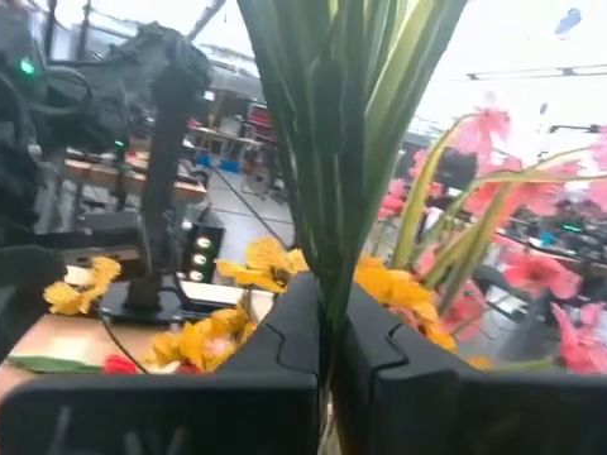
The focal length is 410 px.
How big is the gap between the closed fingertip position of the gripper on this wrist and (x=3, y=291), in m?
0.195

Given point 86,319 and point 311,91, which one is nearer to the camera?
point 311,91

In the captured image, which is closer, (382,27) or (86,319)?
(382,27)

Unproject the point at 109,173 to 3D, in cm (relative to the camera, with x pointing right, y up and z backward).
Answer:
(-84.3, 23.4, -171.3)

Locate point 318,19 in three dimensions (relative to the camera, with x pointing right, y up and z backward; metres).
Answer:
(0.003, 0.037, -0.073)

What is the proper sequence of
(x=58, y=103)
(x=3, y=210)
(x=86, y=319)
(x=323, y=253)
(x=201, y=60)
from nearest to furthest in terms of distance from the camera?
(x=323, y=253)
(x=3, y=210)
(x=58, y=103)
(x=201, y=60)
(x=86, y=319)

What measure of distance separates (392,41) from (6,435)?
82 mm

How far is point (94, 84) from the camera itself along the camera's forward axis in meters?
0.335

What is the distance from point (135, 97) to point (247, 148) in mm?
4044

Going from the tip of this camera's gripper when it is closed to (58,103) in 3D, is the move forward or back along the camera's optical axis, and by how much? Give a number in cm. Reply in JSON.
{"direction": "forward", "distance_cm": 17.9}

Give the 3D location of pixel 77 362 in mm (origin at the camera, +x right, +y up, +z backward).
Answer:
(-287, -171, -498)

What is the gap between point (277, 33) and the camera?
7.5 cm

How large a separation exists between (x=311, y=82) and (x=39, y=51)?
0.259 metres

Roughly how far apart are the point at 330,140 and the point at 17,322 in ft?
0.734

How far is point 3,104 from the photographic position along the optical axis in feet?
0.710

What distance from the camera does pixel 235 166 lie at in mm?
4353

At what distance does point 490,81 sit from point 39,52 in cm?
462.7

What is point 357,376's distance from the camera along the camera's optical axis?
68mm

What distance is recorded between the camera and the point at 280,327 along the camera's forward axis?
72mm

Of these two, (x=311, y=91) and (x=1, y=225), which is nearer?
(x=311, y=91)

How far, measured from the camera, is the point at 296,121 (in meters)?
0.079

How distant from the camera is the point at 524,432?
36 millimetres

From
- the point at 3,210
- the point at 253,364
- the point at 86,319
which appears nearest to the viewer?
the point at 253,364

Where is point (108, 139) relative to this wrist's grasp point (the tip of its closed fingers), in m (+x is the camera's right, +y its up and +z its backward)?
(-0.172, 0.094, -0.232)

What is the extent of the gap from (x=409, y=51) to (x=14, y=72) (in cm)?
25.6

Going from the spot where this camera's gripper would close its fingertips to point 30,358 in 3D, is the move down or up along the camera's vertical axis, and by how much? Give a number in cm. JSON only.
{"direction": "down", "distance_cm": 14.3}

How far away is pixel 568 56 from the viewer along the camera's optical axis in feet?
12.528
